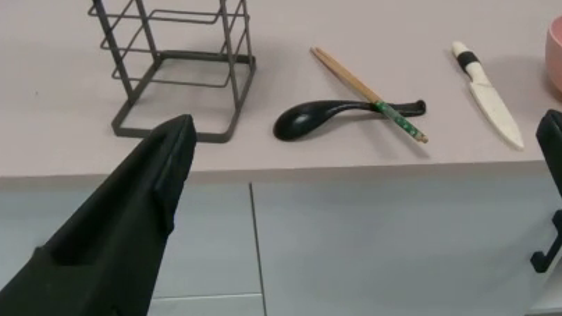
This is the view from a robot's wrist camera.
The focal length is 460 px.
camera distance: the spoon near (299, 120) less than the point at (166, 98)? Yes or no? Yes.
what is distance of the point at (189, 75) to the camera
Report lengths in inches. Maybe 21.5 inches.
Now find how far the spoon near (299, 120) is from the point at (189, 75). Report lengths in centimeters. Approximately 16.9 centimeters.
